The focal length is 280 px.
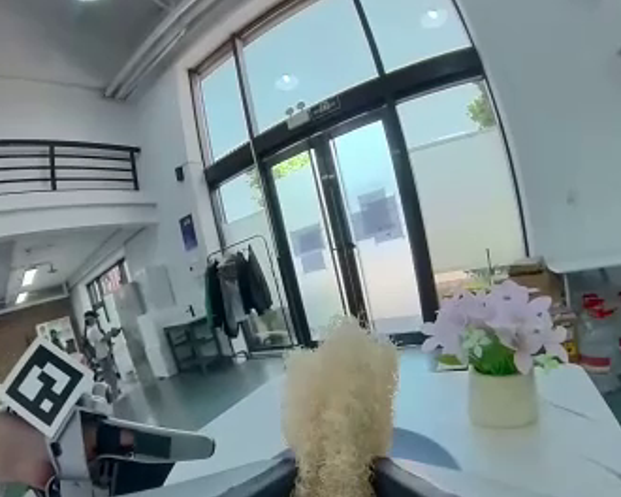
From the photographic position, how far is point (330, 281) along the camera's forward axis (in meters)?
3.15

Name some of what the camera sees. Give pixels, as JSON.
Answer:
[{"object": "sponge", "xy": [341, 409]}]

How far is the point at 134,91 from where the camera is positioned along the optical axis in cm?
446.6

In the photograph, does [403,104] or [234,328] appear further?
[234,328]

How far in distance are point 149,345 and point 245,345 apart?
5.013 ft

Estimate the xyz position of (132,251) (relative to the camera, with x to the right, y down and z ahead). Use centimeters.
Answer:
(-316.9, -6.4, 476.3)

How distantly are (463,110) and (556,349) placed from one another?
2.83m

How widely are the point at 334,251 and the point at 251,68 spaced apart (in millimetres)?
2692

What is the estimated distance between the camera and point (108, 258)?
17.309 ft

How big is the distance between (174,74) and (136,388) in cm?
469.0

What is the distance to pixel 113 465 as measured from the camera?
0.18 metres

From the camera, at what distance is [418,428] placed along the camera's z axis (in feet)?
1.12

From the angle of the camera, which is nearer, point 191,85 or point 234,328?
point 234,328

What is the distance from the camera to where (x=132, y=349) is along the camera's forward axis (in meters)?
4.17

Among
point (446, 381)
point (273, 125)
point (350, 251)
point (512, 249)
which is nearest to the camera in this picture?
point (446, 381)

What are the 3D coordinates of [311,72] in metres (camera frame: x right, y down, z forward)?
(-0.015, -2.039, 3.182)

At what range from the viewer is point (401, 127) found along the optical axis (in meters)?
2.73

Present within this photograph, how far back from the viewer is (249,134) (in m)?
3.57
